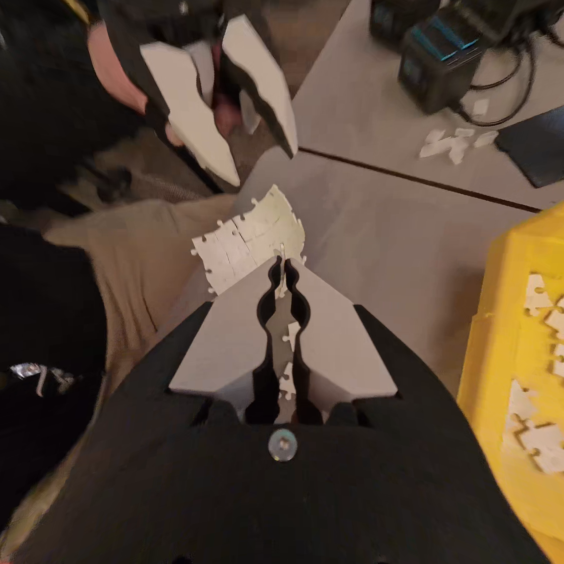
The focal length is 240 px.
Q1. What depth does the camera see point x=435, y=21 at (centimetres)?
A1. It's about 23.8 centimetres away.

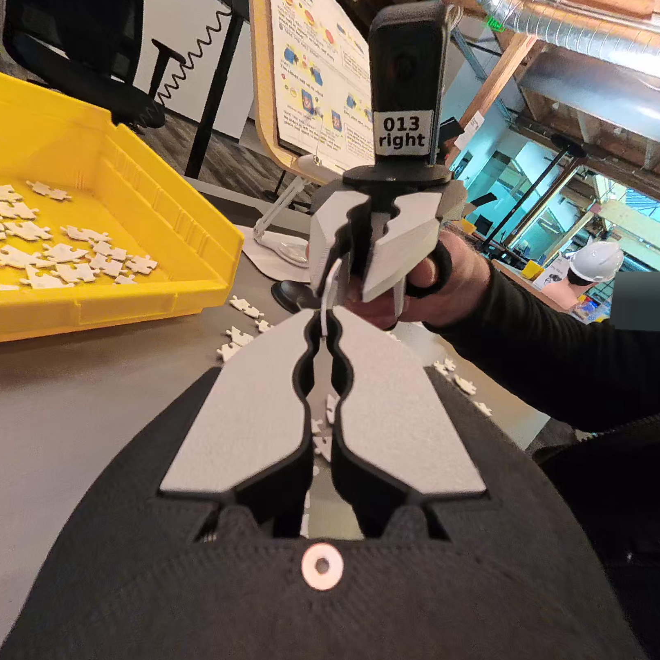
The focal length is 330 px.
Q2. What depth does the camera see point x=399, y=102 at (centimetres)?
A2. It's about 21.5 centimetres away.

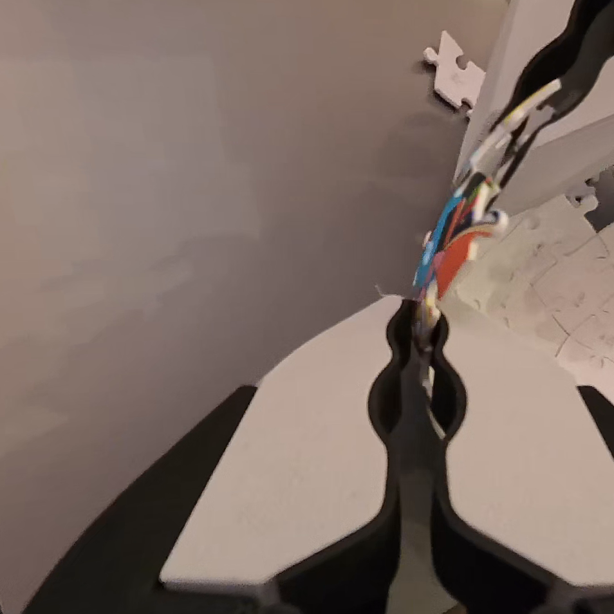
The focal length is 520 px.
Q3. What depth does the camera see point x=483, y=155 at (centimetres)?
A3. It's about 12.6 centimetres away.

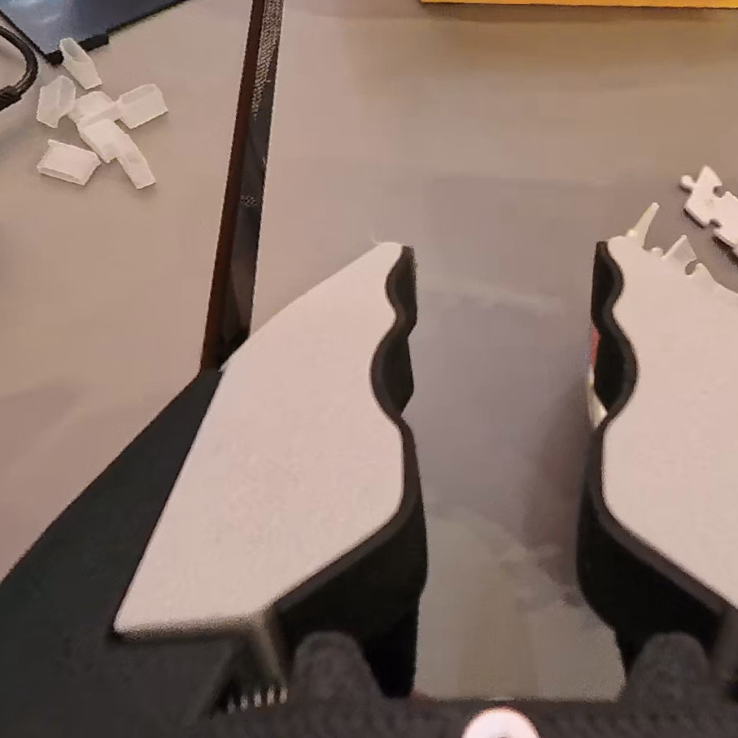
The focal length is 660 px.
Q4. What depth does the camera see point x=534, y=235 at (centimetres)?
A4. It's about 24.0 centimetres away.

